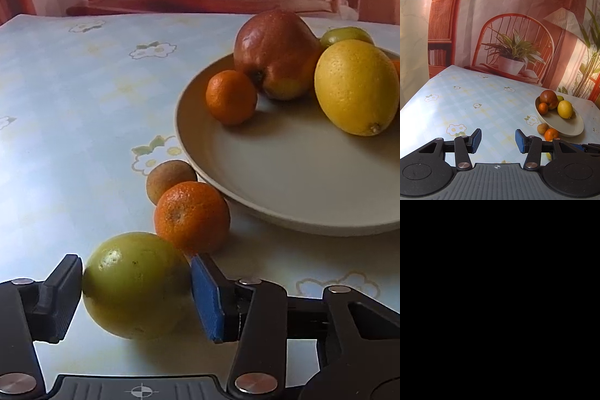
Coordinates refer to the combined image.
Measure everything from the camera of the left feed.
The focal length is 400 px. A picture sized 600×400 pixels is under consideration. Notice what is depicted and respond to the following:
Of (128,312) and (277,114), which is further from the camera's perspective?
(277,114)

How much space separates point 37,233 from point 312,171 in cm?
16.9

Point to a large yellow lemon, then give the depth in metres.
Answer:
(356,87), 0.220 metres

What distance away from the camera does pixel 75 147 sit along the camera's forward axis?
0.287 metres

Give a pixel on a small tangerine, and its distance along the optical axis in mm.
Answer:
(230, 97), 258 mm

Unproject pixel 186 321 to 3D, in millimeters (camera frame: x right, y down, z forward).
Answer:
(-5, 56, 185)

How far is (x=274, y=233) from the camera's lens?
0.708 feet

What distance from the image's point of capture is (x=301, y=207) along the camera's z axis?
0.219m

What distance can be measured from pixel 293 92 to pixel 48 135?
0.188 metres

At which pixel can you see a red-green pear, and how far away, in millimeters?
(274,54), 253 millimeters

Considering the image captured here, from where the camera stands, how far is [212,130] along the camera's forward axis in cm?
26.8

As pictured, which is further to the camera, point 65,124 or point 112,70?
point 112,70

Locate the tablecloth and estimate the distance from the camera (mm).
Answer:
(24, 136), 307 mm

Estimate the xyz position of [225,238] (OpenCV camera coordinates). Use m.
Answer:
(0.014, 0.020, 0.217)

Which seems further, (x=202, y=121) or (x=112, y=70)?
(x=112, y=70)

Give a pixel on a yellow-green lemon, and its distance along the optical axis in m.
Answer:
[137,285], 0.130 m

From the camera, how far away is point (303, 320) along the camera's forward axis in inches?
3.63

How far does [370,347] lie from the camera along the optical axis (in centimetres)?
6.9

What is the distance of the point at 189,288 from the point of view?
0.470 ft

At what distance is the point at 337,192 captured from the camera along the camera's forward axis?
224 millimetres

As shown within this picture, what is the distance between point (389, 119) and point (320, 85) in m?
0.048

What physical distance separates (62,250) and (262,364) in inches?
7.01

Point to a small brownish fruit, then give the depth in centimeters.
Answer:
[169, 181], 21.7 centimeters
